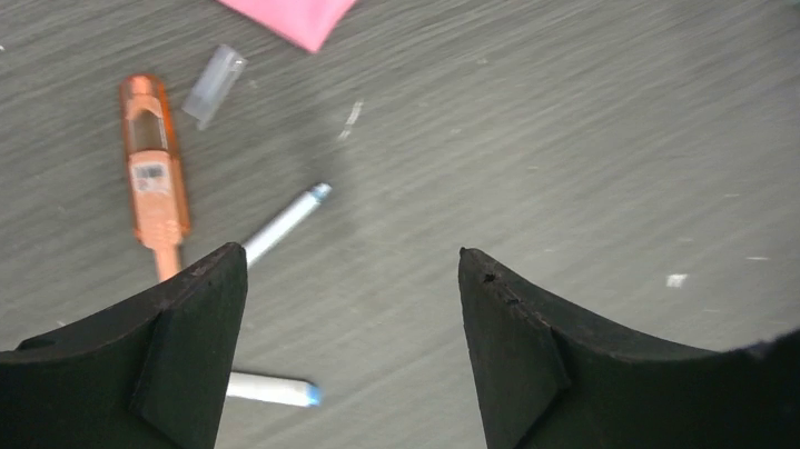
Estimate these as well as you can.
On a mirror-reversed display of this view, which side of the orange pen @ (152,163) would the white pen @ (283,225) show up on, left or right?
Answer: Left.
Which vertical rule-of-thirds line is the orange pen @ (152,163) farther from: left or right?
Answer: Right.
